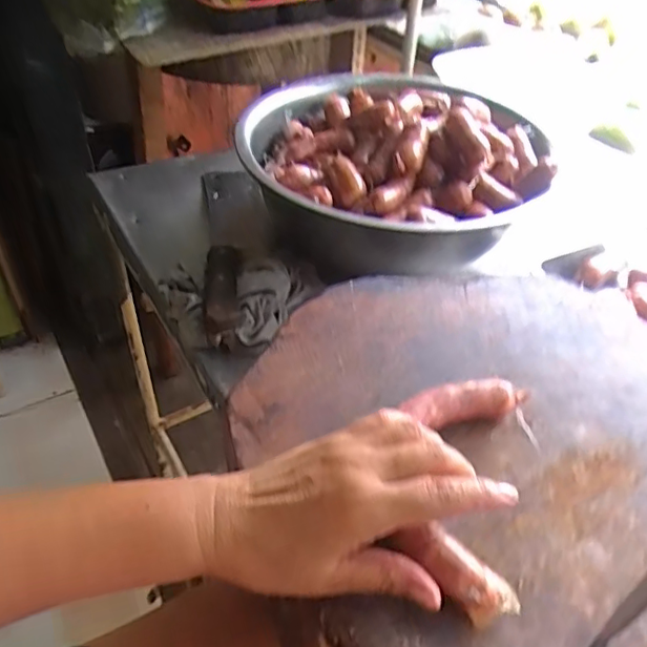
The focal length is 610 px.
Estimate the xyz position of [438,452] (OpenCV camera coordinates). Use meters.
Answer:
(0.063, 0.070, 0.334)

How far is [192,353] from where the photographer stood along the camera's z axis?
0.615m

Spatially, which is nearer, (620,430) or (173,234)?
(620,430)

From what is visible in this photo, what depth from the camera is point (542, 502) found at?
1.256 feet

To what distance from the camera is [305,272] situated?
0.685m

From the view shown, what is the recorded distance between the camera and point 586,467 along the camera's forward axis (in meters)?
0.404

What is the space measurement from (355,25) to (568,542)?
91.8cm

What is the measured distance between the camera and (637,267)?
72.5 centimetres

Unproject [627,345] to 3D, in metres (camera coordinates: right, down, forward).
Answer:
(0.248, 0.018, 0.498)

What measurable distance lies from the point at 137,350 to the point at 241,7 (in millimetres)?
552

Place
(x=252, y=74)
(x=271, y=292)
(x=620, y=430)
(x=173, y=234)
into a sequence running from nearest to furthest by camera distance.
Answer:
(x=620, y=430)
(x=271, y=292)
(x=173, y=234)
(x=252, y=74)

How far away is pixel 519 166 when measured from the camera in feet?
2.213

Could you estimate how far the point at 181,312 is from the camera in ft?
2.054

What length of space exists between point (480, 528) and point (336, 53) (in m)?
0.955

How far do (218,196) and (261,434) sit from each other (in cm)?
47.4

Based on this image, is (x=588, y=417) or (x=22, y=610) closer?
(x=22, y=610)

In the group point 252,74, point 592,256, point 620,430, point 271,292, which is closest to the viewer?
point 620,430

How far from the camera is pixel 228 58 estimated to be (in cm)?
91.4

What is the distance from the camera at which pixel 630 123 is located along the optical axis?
3.504 feet

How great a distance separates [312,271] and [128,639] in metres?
0.403

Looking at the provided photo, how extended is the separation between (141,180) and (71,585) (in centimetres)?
64.2

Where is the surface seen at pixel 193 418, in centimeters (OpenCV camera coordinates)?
(-25.3, 18.6, 119.2)

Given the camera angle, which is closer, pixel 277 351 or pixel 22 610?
pixel 22 610
